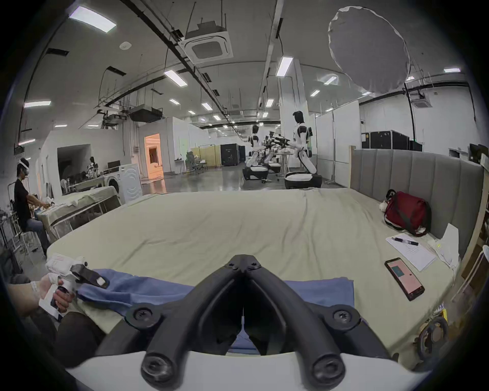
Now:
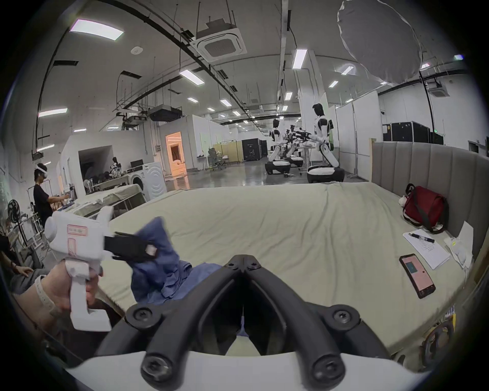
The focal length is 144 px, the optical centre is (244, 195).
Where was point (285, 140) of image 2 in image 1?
[264, 146]
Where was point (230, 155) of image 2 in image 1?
[208, 159]
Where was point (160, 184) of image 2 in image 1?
[136, 187]
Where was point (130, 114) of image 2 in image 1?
[110, 112]
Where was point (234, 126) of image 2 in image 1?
[214, 130]
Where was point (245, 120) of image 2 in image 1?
[224, 125]
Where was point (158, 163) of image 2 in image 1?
[135, 165]
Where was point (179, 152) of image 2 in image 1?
[157, 155]
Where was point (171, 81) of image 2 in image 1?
[154, 80]
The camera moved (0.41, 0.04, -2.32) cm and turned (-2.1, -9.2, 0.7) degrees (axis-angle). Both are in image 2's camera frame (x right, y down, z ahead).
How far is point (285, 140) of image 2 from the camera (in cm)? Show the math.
Match in image 1: (264, 146)
Lens distortion: small
With the camera's turn undone = (264, 146) rotated by (2.1, 9.2, -0.7) degrees = (288, 138)
Shift in x = 288 - 285 = 3 px, too small to triangulate
Depth: about 362.7 cm
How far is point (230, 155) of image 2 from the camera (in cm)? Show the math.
Match in image 1: (208, 159)
Lens distortion: small
With the camera's turn undone = (208, 159) rotated by (2.1, 9.2, -0.7) degrees = (231, 155)
Shift in x = 231 - 230 = 1 px, too small to triangulate
Depth: about 783.3 cm
